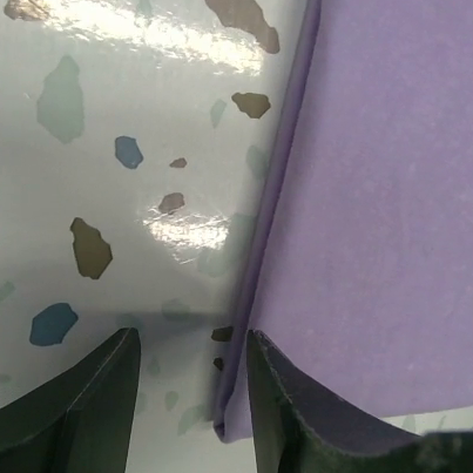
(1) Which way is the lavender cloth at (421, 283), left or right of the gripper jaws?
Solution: right
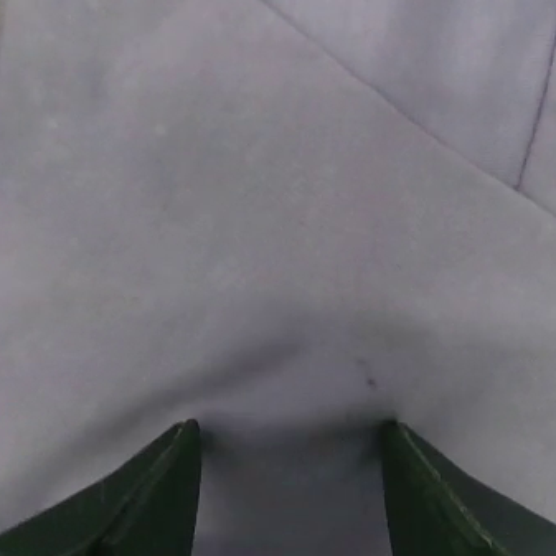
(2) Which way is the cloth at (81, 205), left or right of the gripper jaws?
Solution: left
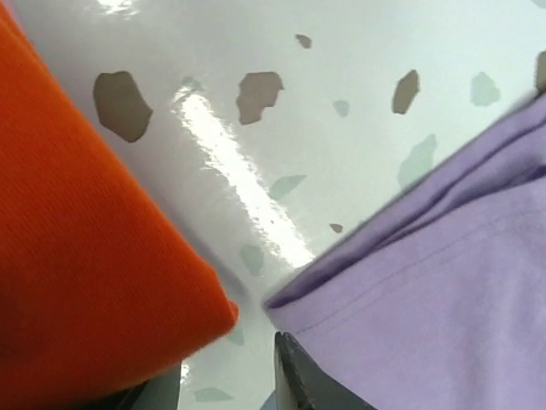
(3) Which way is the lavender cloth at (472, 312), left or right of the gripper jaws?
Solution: right
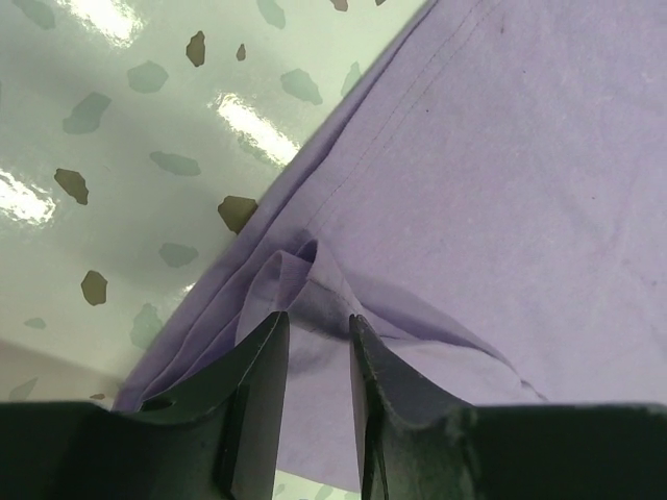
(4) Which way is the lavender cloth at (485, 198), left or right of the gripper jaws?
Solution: right
